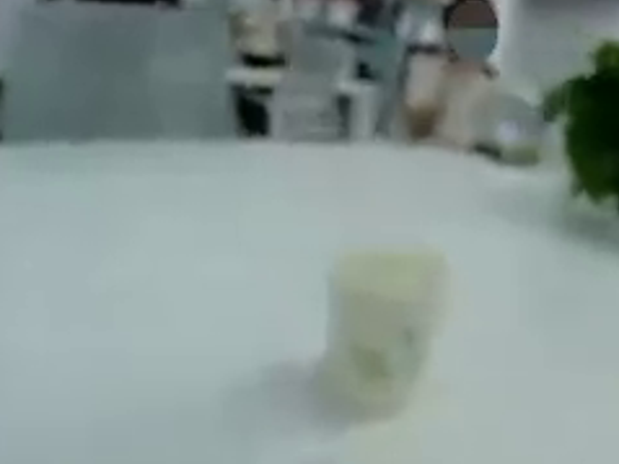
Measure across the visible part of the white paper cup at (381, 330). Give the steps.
True span: about 5.7 cm
Opposite edges: (331, 326), (434, 336)
Apparent span = sqrt((434 - 331)^2 + (336 - 326)^2) = 103 px
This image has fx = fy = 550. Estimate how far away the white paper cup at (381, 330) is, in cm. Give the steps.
Distance = focal length * true span / apparent span = 550 * 5.7 / 103 = 30.4 cm
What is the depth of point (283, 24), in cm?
411.5
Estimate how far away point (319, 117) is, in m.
2.91
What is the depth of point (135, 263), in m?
0.46
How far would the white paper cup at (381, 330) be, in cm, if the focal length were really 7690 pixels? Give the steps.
Distance = focal length * true span / apparent span = 7690 * 5.7 / 103 = 425.6 cm
